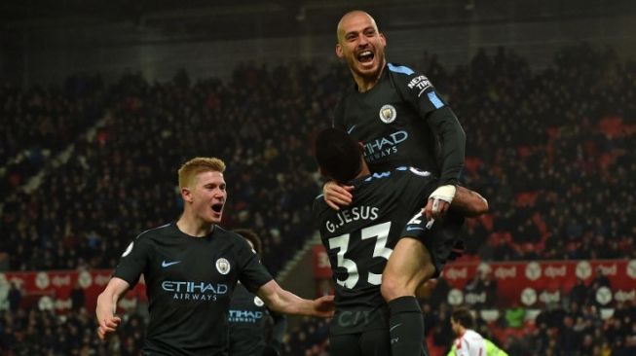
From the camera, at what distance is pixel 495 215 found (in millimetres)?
22859

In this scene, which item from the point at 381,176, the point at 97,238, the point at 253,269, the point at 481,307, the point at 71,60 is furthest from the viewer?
the point at 71,60

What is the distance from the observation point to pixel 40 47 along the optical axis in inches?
1435

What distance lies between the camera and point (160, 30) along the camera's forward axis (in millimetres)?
35188

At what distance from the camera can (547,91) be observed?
91.3 feet

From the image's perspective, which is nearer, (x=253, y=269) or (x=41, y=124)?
(x=253, y=269)

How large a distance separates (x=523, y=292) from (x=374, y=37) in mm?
15037

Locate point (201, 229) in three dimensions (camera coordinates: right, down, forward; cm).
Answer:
(-77, 34, 702)

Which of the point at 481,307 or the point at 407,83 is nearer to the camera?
the point at 407,83

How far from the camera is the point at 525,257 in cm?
2144

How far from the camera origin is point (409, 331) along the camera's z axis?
5.44m

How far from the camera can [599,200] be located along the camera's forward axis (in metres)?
23.0

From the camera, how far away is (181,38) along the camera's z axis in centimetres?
3494

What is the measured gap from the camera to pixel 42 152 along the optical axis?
3112 centimetres

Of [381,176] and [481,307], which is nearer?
[381,176]

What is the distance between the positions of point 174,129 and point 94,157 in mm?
2358

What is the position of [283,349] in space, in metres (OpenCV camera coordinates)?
(-0.66, 3.34, 20.75)

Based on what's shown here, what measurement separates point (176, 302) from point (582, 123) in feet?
69.2

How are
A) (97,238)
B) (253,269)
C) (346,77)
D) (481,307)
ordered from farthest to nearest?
1. (346,77)
2. (97,238)
3. (481,307)
4. (253,269)

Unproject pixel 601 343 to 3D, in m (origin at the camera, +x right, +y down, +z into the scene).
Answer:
(4.96, 2.91, 18.70)

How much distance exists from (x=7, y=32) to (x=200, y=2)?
7.59 m

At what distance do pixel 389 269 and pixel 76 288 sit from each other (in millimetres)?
18784

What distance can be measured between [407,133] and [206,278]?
164cm
